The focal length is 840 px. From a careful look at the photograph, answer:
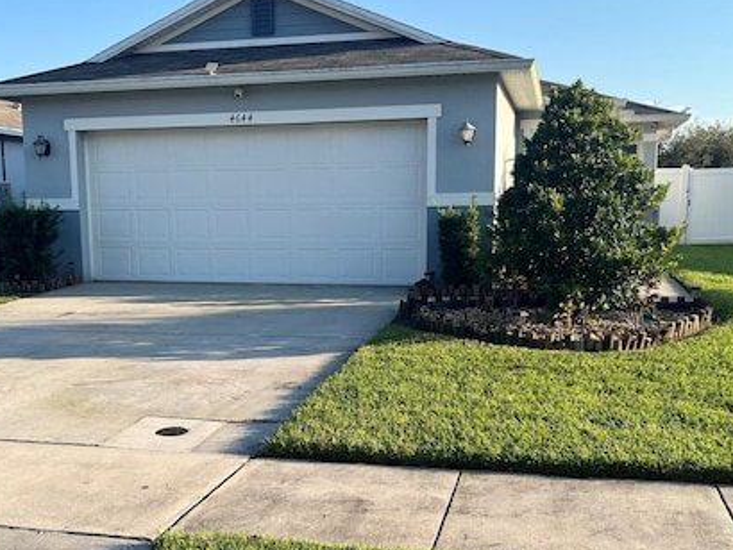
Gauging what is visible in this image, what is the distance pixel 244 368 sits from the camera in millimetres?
7361

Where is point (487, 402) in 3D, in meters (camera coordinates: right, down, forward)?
(0.84, 0.89, 5.86)

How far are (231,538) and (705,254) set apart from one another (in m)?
16.4

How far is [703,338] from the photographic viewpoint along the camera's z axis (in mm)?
8052

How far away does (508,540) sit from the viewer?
3792 millimetres

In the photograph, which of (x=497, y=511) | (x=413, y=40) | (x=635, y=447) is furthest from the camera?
(x=413, y=40)

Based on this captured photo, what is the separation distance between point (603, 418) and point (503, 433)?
0.75 metres

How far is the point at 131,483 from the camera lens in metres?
4.57

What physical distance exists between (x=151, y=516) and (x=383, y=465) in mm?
1395

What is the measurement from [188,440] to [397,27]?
9.63 meters

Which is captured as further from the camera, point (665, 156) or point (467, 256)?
point (665, 156)

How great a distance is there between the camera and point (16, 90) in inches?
506

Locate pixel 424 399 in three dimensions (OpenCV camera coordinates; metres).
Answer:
(0.41, 0.88, 5.95)

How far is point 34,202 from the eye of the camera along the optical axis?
44.1 feet

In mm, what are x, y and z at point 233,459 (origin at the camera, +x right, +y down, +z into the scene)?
(-802, 1115, 4969)

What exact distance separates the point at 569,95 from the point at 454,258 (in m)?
2.83

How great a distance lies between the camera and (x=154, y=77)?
1248 cm

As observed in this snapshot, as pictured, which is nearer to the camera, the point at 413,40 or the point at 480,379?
the point at 480,379

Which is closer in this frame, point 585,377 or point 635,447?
point 635,447

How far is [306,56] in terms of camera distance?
1304cm

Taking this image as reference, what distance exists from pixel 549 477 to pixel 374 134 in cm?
851

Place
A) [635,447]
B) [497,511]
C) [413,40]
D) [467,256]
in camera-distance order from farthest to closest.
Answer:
[413,40] > [467,256] > [635,447] > [497,511]

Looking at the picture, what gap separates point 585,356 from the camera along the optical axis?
24.2 ft
